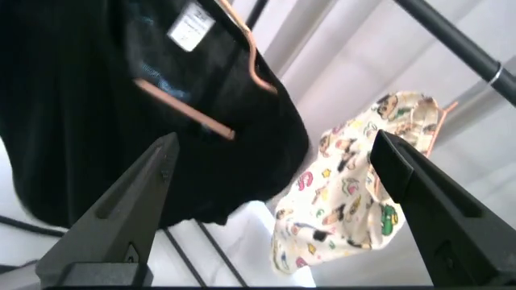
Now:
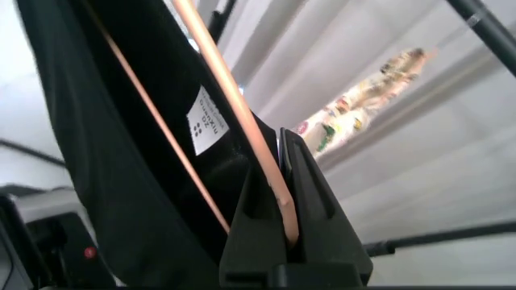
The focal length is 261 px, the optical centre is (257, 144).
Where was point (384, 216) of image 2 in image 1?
[392, 261]
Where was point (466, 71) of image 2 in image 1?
[457, 115]
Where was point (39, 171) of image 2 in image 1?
[10, 243]
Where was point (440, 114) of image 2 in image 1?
[438, 156]
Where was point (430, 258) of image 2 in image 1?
out of view
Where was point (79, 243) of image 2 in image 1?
out of view
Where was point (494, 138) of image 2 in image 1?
[495, 177]
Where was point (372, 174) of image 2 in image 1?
hidden
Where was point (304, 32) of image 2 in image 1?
[294, 82]
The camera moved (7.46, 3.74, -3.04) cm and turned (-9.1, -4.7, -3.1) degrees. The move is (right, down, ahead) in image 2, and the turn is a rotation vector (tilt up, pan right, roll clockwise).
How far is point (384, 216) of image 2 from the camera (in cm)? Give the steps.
Match in image 1: (392, 261)
Lens distortion: small
Without the rotation = (392, 261) rotated by (9.1, 4.7, 3.1) degrees = (406, 226)
Shift in x = 406 - 384 = 22 px
Pixels from centre = 406 - 257 = 149 px
Depth = (focal length * move right - pixels from centre * move ahead) / shift = (261 * 7.46 - 149 * (-3.04)) / 22 = (1947.06 - (-452.96)) / 22 = 2400.02 / 22 = 109.1 cm
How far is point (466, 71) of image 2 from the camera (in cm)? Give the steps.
Match in image 1: (457, 115)
Lens distortion: small
Without the rotation = (457, 115) rotated by (9.1, 4.7, 3.1) degrees = (503, 81)
Shift in x = 503 - 466 = 37 px
Pixels from centre = 503 - 257 = 246 px
Depth = (focal length * move right - pixels from centre * move ahead) / shift = (261 * 7.46 - 246 * (-3.04)) / 37 = (1947.06 - (-747.84)) / 37 = 2694.9 / 37 = 72.8 cm
